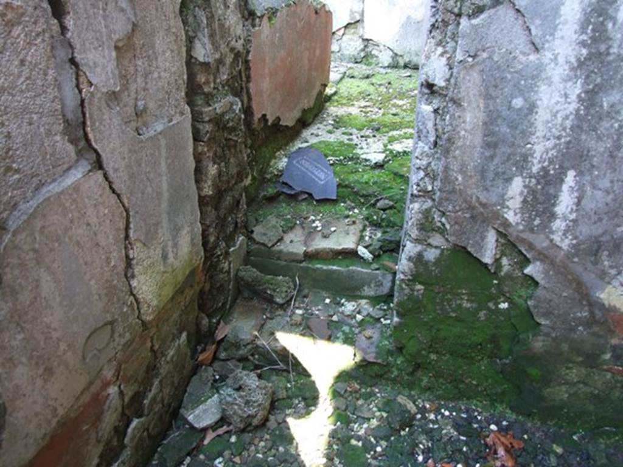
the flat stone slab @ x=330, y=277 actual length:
0.58 metres
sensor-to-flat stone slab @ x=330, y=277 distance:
3.10 metres
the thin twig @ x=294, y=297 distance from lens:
3.07 metres
